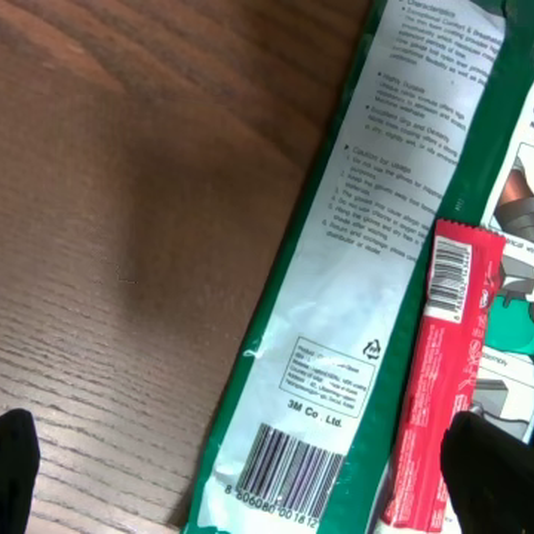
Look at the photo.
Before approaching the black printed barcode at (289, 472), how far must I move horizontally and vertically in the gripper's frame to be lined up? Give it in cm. right 2.2 cm and down 8.5 cm
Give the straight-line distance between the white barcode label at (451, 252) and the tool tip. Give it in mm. 138 mm
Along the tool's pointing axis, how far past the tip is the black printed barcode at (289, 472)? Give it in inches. 2.6 in
